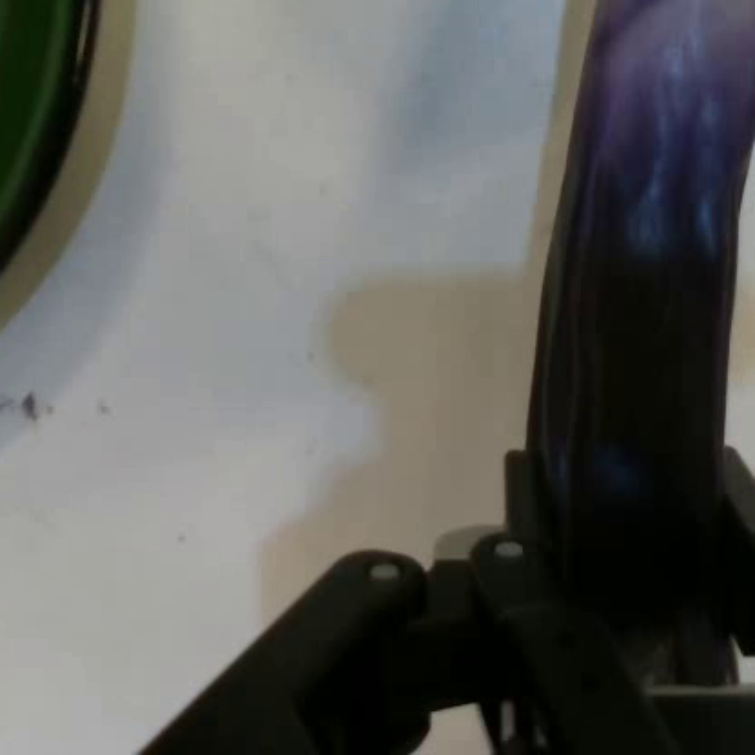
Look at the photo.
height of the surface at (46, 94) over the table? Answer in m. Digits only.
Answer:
0.031
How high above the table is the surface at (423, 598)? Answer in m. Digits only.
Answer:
0.118
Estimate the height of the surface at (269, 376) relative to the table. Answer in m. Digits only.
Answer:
0.000
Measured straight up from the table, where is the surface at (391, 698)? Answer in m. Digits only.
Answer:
0.124
